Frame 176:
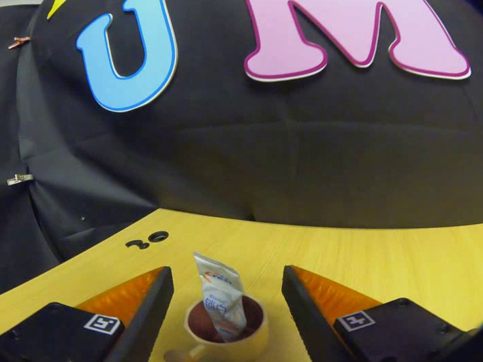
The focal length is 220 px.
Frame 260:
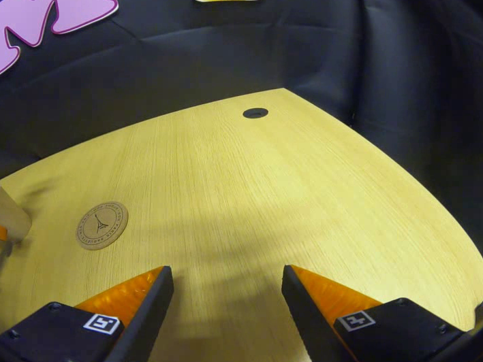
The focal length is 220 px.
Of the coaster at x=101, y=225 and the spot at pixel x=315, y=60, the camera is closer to the coaster at x=101, y=225.
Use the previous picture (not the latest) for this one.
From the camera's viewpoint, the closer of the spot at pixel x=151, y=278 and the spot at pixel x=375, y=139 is the spot at pixel x=151, y=278.
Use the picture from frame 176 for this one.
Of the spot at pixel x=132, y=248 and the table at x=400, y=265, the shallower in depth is the table at x=400, y=265.
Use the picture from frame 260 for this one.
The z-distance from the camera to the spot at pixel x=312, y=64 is 19.4in.
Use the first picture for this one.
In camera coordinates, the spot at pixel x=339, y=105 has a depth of 11.0in.
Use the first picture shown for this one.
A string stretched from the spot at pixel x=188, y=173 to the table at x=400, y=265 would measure 18.2in.
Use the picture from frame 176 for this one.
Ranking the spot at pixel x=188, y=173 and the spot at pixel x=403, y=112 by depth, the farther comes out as the spot at pixel x=188, y=173.
